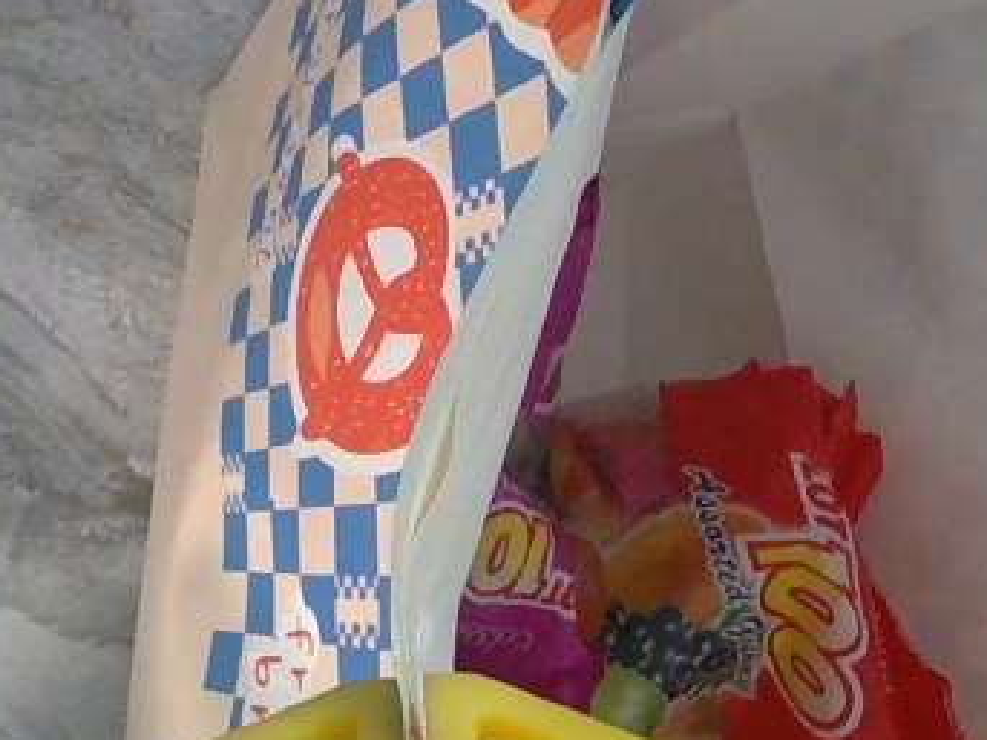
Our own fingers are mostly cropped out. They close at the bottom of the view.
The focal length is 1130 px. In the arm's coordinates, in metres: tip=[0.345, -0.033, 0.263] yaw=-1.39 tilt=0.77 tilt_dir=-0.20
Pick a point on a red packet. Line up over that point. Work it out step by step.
Red packet: pixel (847, 629)
Going straight down, the gripper lands at: (115, 646)
Gap right in the picture ≈ 0.149 m
Gap up in the picture ≈ 0.005 m
Picture right, in the arm's axes = (cos(yaw), sin(yaw)) = (cos(-1.39), sin(-1.39)) = (0.180, -0.984)
Picture up, in the arm's axes = (-sin(yaw), cos(yaw)) = (0.984, 0.180)
Move = gap right × picture right + gap up × picture up = 0.149 × (0.180, -0.984) + 0.005 × (0.984, 0.180) = (0.032, -0.146) m
Target = tip + move = (0.345, -0.033) + (0.032, -0.146) = (0.377, -0.179) m
Distance to move = √(0.032² + (-0.146)²) = 0.149 m
Already lined up (within 0.02 m)? 0.149 ≥ 0.02, so no
